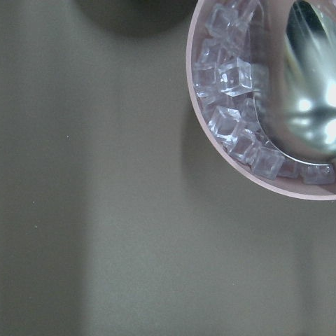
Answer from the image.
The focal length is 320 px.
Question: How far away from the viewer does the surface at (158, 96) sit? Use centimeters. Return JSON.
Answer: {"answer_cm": 32.4}

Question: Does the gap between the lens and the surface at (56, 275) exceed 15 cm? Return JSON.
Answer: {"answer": true}

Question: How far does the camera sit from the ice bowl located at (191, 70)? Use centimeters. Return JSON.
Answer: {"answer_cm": 23.4}

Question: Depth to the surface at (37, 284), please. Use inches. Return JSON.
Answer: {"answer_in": 12.9}

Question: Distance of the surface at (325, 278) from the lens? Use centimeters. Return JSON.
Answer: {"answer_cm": 34.7}

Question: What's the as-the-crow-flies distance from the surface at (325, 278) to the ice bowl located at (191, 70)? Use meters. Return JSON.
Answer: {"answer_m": 0.263}

